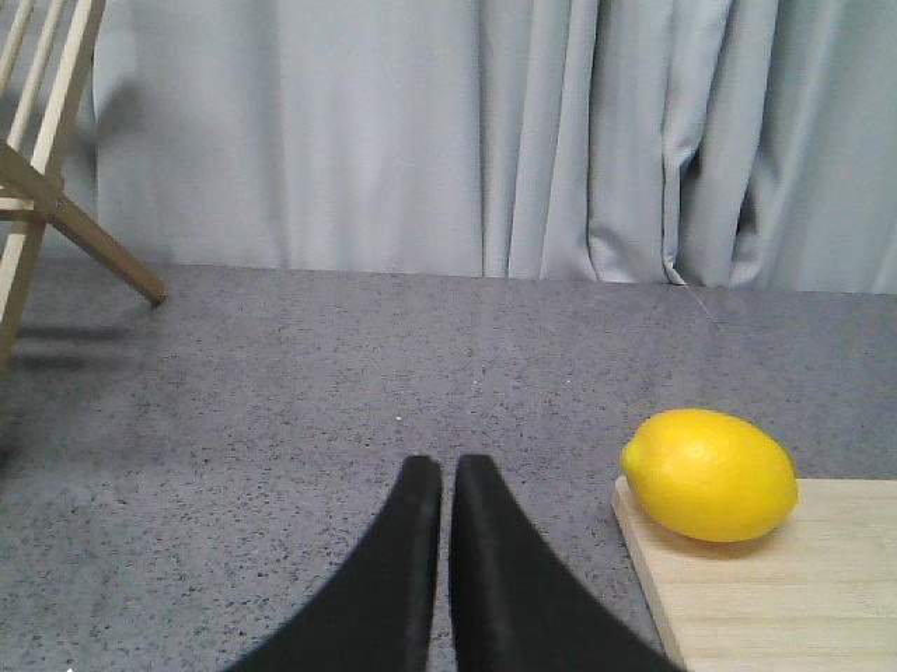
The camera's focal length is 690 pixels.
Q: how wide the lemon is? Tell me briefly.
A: Around 0.080 m, I'd say.
